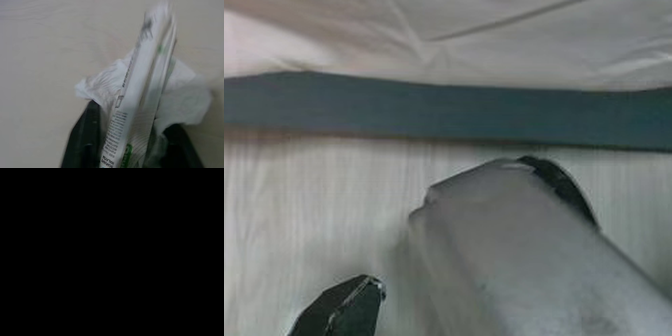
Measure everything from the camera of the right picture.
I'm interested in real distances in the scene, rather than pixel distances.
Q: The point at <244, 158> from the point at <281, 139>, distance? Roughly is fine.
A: around 4cm
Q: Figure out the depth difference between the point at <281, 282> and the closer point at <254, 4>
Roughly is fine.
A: around 23cm
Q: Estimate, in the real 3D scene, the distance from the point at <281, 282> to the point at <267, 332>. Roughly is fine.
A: around 5cm
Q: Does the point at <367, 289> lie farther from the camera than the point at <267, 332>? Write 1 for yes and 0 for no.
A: 0
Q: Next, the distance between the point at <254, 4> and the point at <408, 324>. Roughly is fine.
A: around 32cm
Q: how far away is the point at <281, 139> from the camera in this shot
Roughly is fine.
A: around 55cm
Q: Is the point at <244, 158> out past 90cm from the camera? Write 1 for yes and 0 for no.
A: 0
